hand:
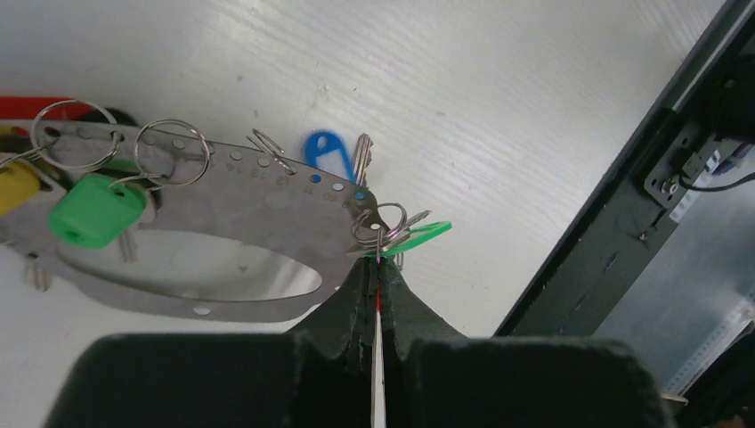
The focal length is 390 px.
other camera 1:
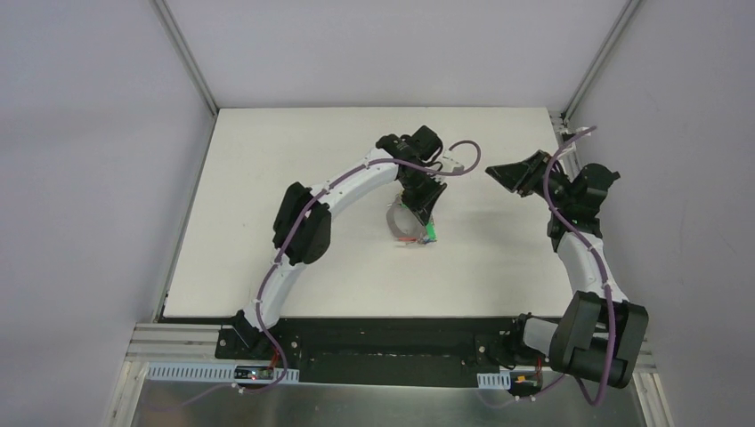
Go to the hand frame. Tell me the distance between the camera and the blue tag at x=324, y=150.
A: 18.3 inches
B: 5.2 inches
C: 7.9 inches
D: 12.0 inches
C
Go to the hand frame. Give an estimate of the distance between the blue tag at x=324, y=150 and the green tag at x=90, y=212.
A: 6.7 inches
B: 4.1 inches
B
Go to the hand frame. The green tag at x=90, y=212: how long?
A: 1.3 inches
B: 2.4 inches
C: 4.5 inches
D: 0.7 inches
A
